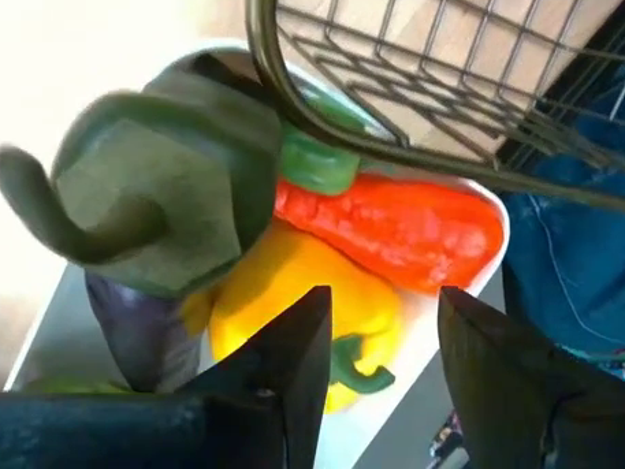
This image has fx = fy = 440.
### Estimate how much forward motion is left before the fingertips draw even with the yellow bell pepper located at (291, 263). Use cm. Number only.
5.2

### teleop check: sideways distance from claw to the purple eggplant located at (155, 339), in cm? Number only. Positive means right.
-7.0

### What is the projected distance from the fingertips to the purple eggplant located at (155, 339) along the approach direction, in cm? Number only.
3.2

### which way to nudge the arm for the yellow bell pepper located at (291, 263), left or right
left

